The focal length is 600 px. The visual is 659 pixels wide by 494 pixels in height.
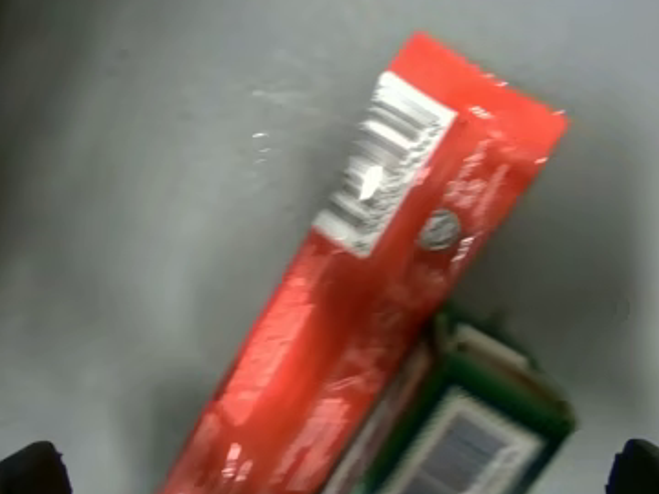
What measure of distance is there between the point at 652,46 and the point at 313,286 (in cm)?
8.2

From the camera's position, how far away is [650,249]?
0.397ft

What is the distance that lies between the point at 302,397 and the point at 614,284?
0.070 m

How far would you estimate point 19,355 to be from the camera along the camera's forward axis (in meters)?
0.134

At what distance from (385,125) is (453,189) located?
0.019m

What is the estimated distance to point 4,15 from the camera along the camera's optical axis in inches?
4.58

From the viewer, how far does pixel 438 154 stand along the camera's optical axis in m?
0.118

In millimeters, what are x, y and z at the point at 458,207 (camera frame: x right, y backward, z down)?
(26, -119, -8)

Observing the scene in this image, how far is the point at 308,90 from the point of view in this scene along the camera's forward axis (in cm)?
12.1

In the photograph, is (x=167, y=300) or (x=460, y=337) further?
(x=167, y=300)

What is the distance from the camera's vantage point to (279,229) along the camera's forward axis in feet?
0.412

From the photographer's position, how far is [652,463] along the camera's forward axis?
0.082 m

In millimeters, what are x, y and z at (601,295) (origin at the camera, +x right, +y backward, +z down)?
(57, -123, 10)

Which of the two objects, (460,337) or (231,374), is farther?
(231,374)

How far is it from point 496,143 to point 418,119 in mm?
16

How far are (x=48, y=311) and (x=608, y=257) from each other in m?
0.121

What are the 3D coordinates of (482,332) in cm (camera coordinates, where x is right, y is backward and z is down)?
(3.3, -12.6, 1.8)

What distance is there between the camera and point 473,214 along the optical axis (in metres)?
0.119

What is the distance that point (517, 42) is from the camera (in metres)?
0.117
